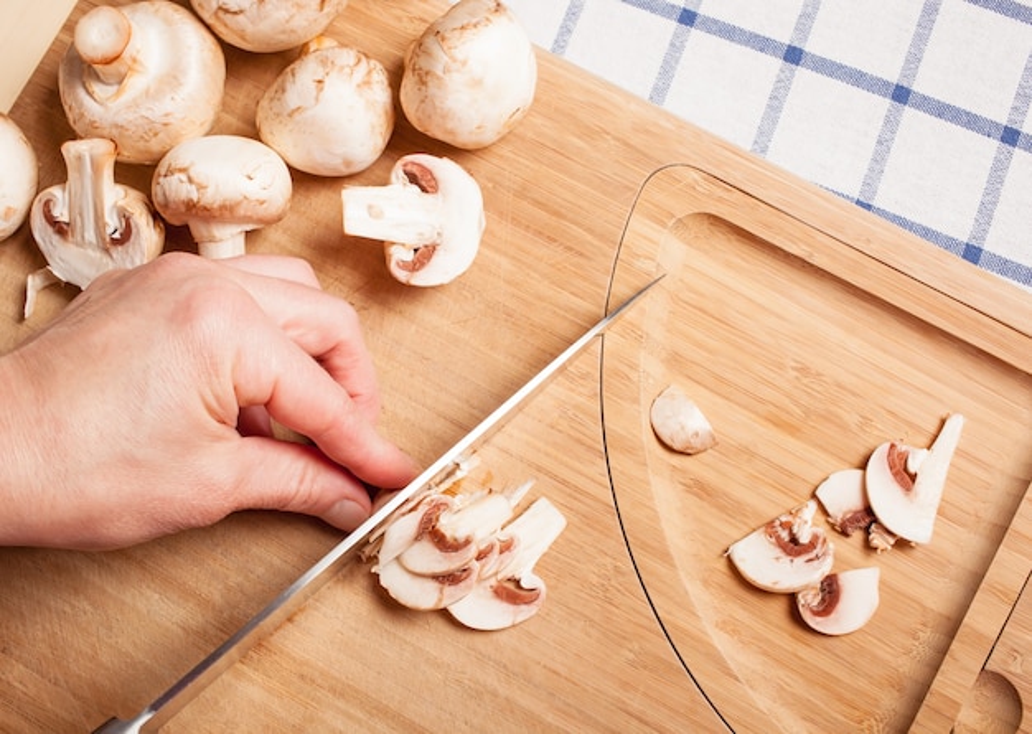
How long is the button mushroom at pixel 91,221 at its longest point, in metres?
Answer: 0.063 m
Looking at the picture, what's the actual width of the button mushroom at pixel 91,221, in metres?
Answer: 0.044 m
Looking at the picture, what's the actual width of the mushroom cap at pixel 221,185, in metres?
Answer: 0.044 m
